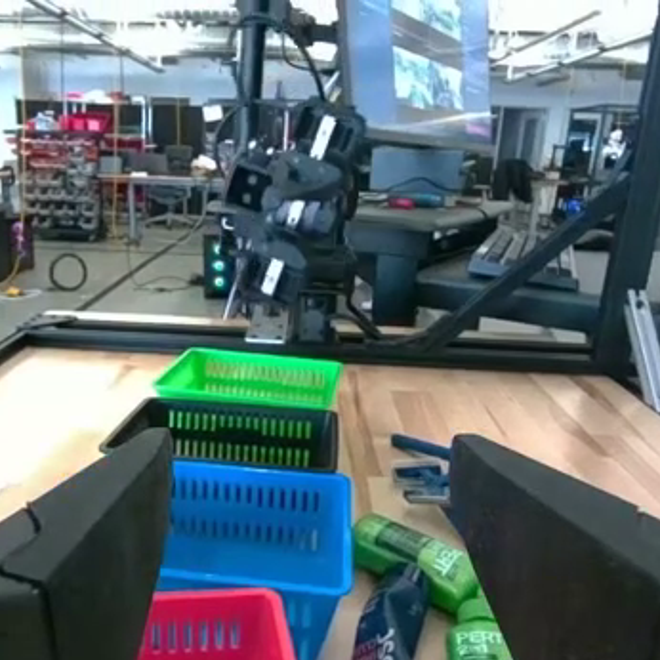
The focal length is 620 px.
lateral gap from the fingertips to the blue basket near (262, 525) - 0.7 centimetres to the left
delta to the red basket near (216, 639) (gripper frame) - 3.1 centimetres to the left; 18.5 centimetres down; 14.2 centimetres forward
forward gripper travel left to the blue basket near (262, 525) - 29.5 centimetres
